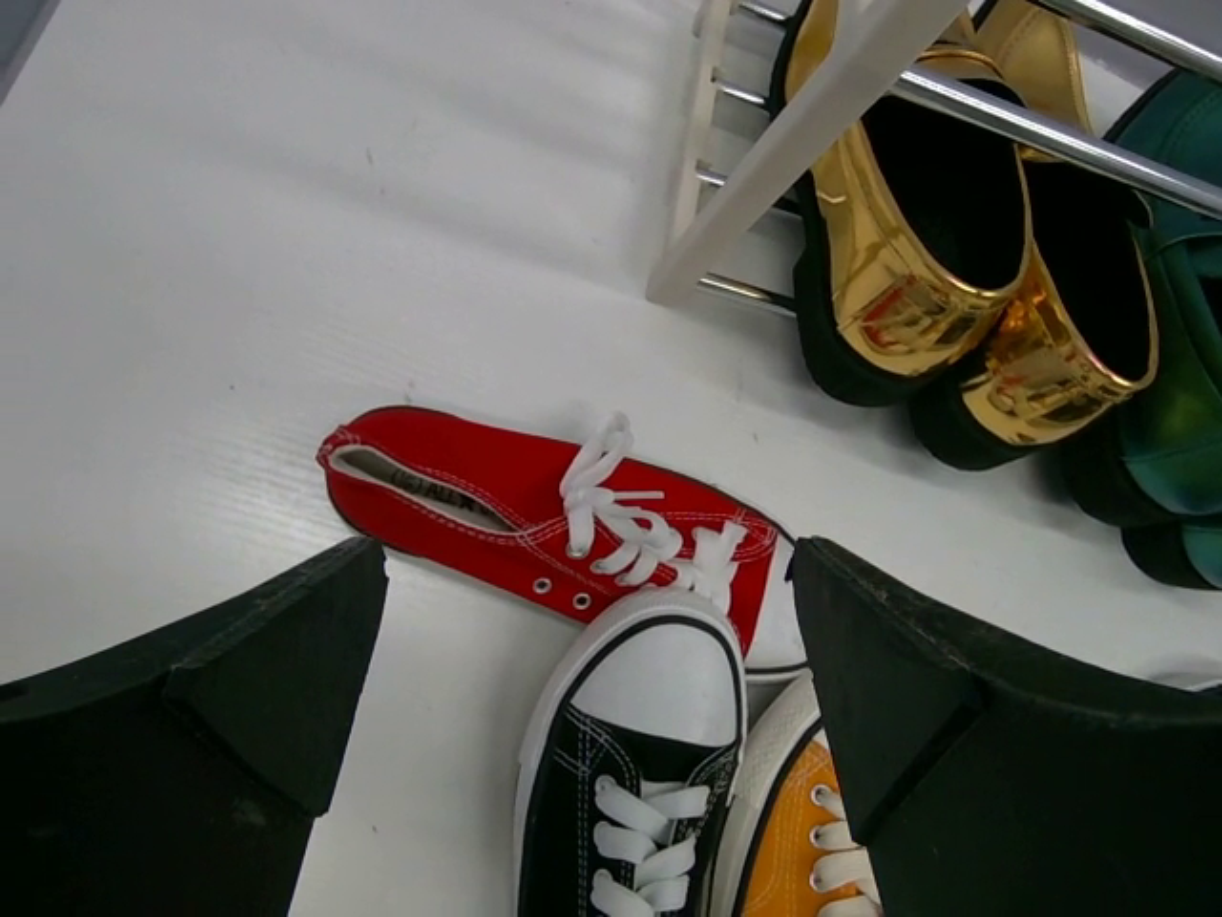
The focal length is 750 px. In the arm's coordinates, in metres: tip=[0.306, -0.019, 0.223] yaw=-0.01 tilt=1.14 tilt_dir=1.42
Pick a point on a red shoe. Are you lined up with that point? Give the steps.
Red shoe: pixel (527, 514)
Spot straight below the gripper: (478, 603)
Gap right in the image: about 0.014 m
Gap up in the image: about 0.034 m
Image right, in the arm's axes = (cos(yaw), sin(yaw)) = (cos(-0.01), sin(-0.01)) = (1.000, -0.010)
Image up, in the arm's axes = (-sin(yaw), cos(yaw)) = (0.010, 1.000)
Move = gap right * image right + gap up * image up = 0.014 * (1.000, -0.010) + 0.034 * (0.010, 1.000) = (0.014, 0.034) m
New position = tip + move = (0.306, -0.019) + (0.014, 0.034) = (0.320, 0.015) m
Distance to move = sqrt(0.014^2 + 0.034^2) = 0.037 m
Lined up (within 0.02 m)? 0.037 >= 0.02, so no
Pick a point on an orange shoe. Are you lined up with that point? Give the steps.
Orange shoe: pixel (791, 860)
Spot straight below the gripper: (478, 603)
Gap right in the image: about 0.131 m
Gap up in the image: about -0.110 m
Image right, in the arm's axes = (cos(yaw), sin(yaw)) = (cos(-0.01), sin(-0.01)) = (1.000, -0.010)
Image up, in the arm's axes = (-sin(yaw), cos(yaw)) = (0.010, 1.000)
Move = gap right * image right + gap up * image up = 0.131 * (1.000, -0.010) + (-0.110) * (0.010, 1.000) = (0.130, -0.111) m
New position = tip + move = (0.306, -0.019) + (0.130, -0.111) = (0.436, -0.130) m
Distance to move = sqrt(0.130^2 + (-0.111)^2) = 0.171 m
Lined up (within 0.02 m)? 0.171 >= 0.02, so no
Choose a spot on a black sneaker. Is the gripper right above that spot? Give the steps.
Black sneaker: pixel (638, 725)
Spot straight below the gripper: (478, 603)
Gap right in the image: about 0.058 m
Gap up in the image: about -0.050 m
Image right, in the arm's axes = (cos(yaw), sin(yaw)) = (cos(-0.01), sin(-0.01)) = (1.000, -0.010)
Image up, in the arm's axes = (-sin(yaw), cos(yaw)) = (0.010, 1.000)
Move = gap right * image right + gap up * image up = 0.058 * (1.000, -0.010) + (-0.050) * (0.010, 1.000) = (0.058, -0.051) m
New position = tip + move = (0.306, -0.019) + (0.058, -0.051) = (0.364, -0.070) m
Distance to move = sqrt(0.058^2 + (-0.051)^2) = 0.077 m
Lined up (within 0.02 m)? 0.077 >= 0.02, so no
